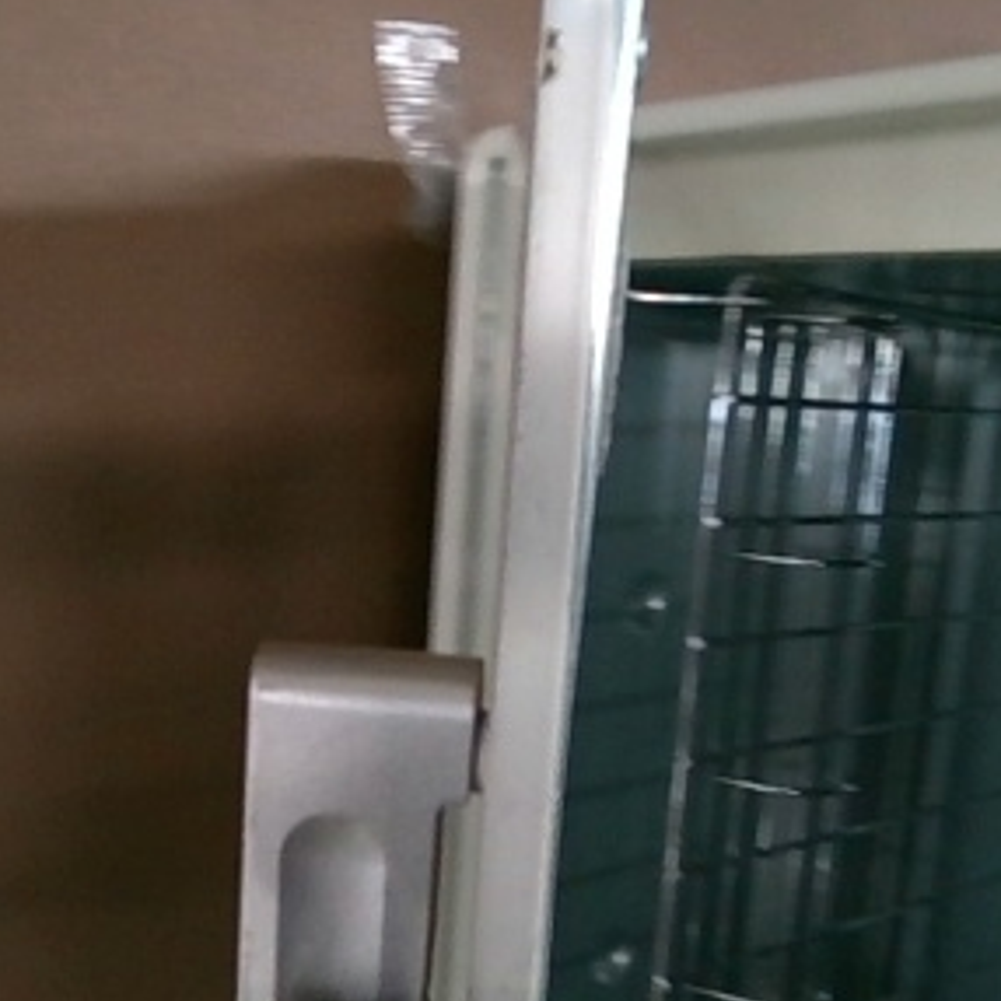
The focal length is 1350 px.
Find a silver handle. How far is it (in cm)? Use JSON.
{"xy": [358, 782], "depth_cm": 15.0}
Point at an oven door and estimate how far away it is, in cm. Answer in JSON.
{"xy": [533, 400], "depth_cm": 13.5}
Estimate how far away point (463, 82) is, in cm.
32.9
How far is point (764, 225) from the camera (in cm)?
23.1
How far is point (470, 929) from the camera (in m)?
0.15
